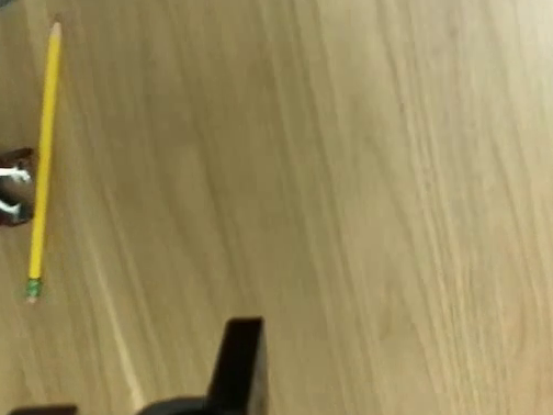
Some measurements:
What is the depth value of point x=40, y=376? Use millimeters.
582
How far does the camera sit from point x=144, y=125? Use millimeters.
516
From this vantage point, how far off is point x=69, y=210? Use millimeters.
543
